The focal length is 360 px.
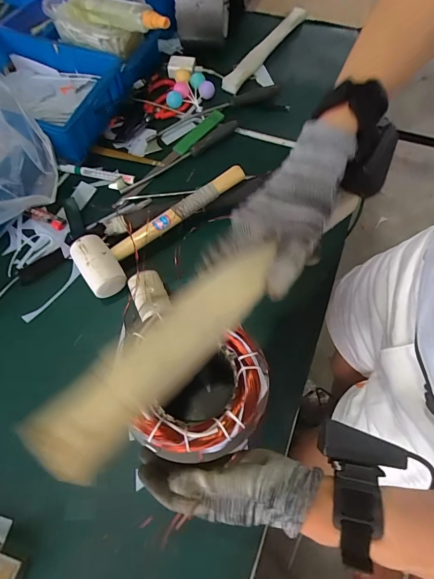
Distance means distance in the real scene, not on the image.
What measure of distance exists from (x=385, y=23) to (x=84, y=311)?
491 mm

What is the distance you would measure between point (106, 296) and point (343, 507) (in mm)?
398

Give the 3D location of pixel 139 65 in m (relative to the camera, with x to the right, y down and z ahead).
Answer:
(-0.149, -0.431, 0.689)

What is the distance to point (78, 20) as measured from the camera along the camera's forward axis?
621 millimetres

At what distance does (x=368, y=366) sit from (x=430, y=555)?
33.0 cm

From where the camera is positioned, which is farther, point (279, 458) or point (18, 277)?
point (18, 277)

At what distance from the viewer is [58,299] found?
54.1 centimetres

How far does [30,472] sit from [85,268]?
27.6cm

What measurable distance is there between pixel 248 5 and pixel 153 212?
0.607 metres

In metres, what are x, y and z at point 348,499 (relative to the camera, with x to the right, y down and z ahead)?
(0.103, 0.164, 0.278)

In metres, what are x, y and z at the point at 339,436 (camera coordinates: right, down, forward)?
(0.108, 0.129, 0.314)

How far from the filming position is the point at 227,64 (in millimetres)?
751

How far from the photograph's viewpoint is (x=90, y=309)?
541mm

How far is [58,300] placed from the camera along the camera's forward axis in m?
0.541

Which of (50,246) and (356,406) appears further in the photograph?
(50,246)

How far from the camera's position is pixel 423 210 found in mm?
1302

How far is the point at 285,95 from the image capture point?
70.2 cm

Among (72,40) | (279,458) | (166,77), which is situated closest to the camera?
(279,458)

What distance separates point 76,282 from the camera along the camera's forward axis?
54.4 cm

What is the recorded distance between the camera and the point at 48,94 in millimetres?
665

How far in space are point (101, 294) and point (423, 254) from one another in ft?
1.386

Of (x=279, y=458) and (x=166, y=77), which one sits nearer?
(x=279, y=458)

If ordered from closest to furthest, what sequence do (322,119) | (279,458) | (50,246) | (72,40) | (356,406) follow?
(322,119), (279,458), (356,406), (50,246), (72,40)
